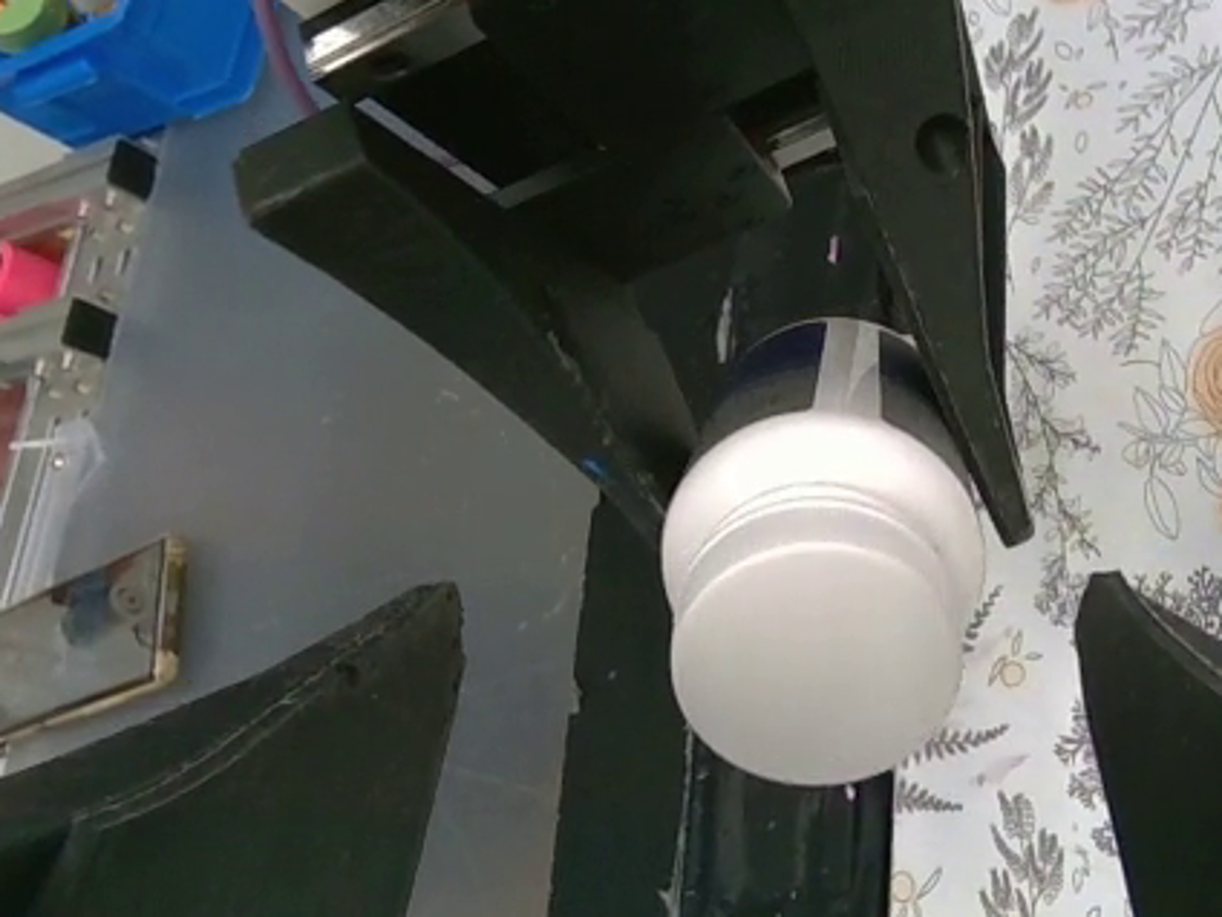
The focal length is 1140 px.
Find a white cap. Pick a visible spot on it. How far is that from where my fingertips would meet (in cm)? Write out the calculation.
Where the fingertips would meet: at (771, 608), depth ~ 14.9 cm
White cap: at (822, 552), depth ~ 14.6 cm
Forward = object depth - fingertip depth = 14.6 - 14.9 = -0.3 cm
Right of the fingertips ~ 0.7 cm
Down from the fingertips ~ -0.8 cm
Straight-line distance = sqrt(forward**2 + right**2 + down**2) = sqrt((-0.3)**2 + 0.7**2 + (-0.8)**2) = 1.1 cm
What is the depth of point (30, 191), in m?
0.729
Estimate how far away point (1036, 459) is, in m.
0.364
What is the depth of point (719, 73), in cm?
17.4
